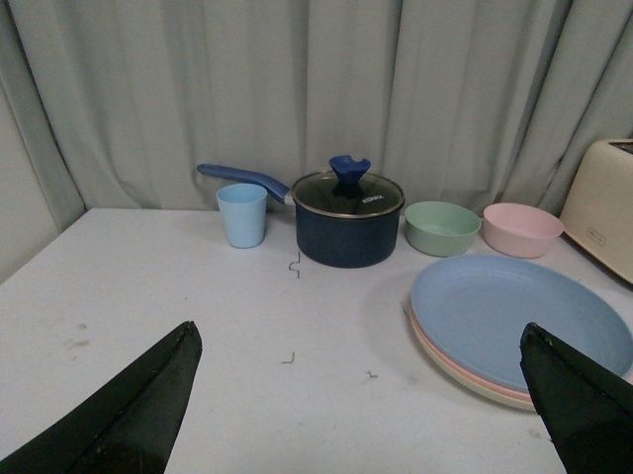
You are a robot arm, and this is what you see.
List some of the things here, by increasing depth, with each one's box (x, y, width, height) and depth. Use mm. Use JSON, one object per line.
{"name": "pink oval plate", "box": [409, 308, 126, 103], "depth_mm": 369}
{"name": "blue oval plate", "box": [411, 256, 222, 137], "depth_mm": 492}
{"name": "light blue cup", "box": [216, 184, 51, 65], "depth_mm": 575}
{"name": "glass pot lid", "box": [292, 171, 113, 47], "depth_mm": 582}
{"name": "dark blue saucepan", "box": [197, 155, 208, 113], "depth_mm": 586}
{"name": "cream toaster", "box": [560, 140, 73, 143], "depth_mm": 598}
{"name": "gray curtain", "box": [10, 0, 623, 212], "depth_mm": 608}
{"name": "gray curtain", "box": [0, 1, 85, 231], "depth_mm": 666}
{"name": "pink bowl", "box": [484, 203, 80, 56], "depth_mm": 673}
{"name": "green bowl", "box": [405, 201, 77, 56], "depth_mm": 677}

